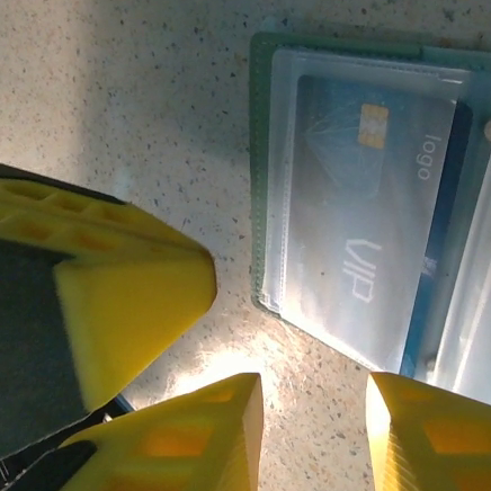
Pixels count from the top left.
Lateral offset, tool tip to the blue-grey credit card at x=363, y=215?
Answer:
0.6 inches right
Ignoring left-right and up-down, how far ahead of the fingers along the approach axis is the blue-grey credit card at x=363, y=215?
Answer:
around 1.9 inches
